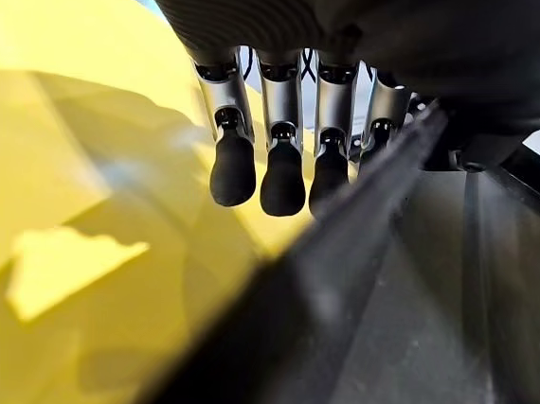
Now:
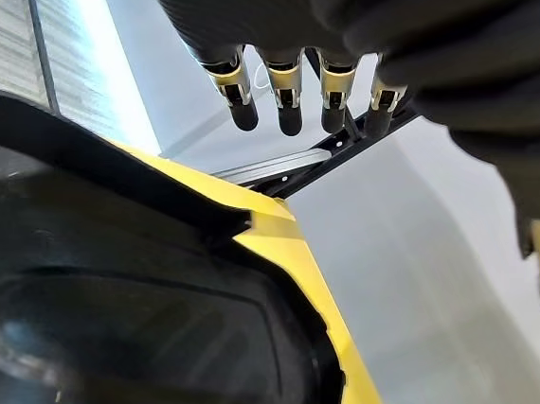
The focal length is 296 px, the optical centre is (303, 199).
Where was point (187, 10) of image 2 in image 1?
on the gripper
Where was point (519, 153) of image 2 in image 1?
on the gripper
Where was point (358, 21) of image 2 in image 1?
on the gripper
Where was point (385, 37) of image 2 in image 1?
on the gripper
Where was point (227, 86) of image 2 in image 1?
on the gripper
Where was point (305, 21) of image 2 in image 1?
on the gripper
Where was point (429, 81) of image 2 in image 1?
on the gripper
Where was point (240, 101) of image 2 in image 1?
on the gripper
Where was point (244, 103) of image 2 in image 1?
on the gripper
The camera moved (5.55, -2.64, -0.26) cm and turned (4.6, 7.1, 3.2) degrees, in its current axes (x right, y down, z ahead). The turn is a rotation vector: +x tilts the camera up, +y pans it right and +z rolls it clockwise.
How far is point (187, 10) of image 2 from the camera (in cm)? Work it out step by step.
In image 1: it moves with the camera, so can't triangulate
Estimated depth ≈ 7.6 cm
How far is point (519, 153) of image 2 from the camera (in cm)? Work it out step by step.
In image 1: it moves with the camera, so can't triangulate
Estimated depth ≈ 6.3 cm
